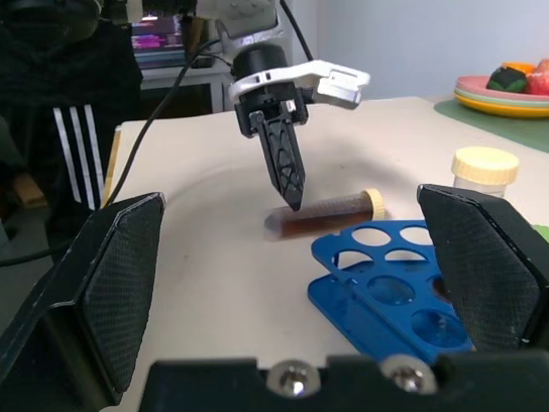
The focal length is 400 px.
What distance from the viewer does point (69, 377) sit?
62mm

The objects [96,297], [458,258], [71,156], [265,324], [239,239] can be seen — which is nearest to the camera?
[96,297]

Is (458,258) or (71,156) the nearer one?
(458,258)

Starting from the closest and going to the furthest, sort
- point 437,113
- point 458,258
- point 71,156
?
1. point 458,258
2. point 437,113
3. point 71,156

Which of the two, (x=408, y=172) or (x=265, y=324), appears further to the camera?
(x=408, y=172)

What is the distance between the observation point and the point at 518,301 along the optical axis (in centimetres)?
6.8

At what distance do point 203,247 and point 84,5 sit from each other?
199 millimetres

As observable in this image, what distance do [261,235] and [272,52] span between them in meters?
0.158

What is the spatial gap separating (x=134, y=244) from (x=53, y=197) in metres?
0.998

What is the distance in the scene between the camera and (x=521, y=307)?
6.7 centimetres

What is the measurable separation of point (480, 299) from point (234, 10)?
0.964 feet

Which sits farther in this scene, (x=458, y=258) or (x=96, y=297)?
(x=458, y=258)

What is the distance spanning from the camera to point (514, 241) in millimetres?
70

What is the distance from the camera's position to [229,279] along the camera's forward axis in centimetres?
30.4

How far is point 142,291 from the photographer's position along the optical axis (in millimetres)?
82

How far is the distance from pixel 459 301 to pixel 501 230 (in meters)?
0.021

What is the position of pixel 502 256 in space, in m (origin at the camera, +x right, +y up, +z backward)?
(0.040, -0.009, -0.072)

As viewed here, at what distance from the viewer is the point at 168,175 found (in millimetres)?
473

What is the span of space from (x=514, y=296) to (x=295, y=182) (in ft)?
0.864

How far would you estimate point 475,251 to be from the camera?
0.261ft

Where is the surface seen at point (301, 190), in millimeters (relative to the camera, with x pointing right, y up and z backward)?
(22, 13, -333)

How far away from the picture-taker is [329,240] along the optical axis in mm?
276

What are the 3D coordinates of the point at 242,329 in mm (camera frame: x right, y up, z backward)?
(-20, -80, -260)
